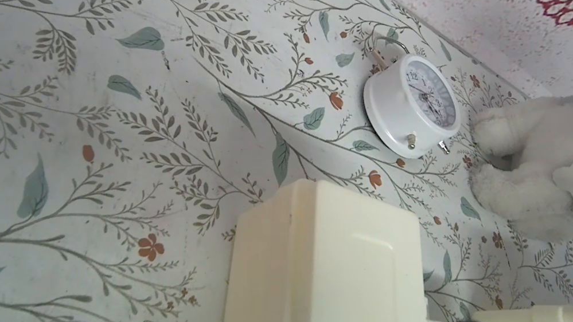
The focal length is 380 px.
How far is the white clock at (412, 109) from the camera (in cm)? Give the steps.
Actual size ≈ 8.2 cm
Edges: (390, 65), (432, 147)
Apparent size = sqrt((432 - 390)^2 + (147 - 65)^2) = 92 px
Depth = focal length * actual size / apparent size = 380 * 8.2 / 92 = 33.9 cm
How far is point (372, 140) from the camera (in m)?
0.370
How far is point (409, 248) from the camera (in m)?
0.213
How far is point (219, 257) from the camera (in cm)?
24.9
